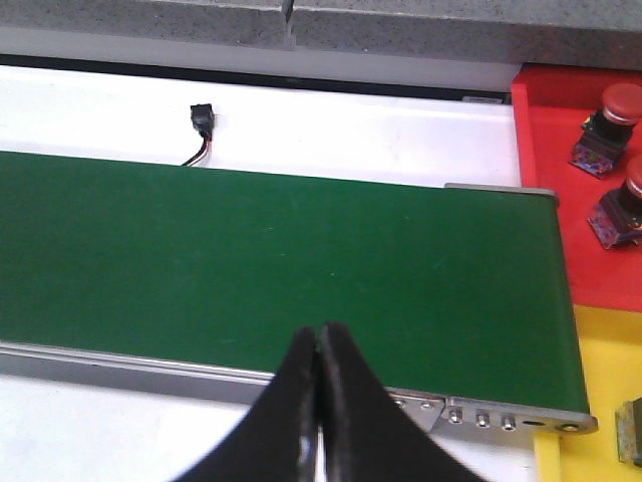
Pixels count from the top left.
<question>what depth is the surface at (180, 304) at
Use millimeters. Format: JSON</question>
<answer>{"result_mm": 309}</answer>
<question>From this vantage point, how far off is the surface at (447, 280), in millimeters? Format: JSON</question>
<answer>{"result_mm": 312}</answer>
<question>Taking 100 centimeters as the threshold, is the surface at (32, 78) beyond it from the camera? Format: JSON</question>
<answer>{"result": false}</answer>
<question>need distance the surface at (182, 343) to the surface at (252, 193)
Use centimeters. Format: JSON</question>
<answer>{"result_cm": 11.7}</answer>
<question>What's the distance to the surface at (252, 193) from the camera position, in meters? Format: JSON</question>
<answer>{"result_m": 0.356}</answer>
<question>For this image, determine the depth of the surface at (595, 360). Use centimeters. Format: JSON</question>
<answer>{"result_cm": 34.8}</answer>
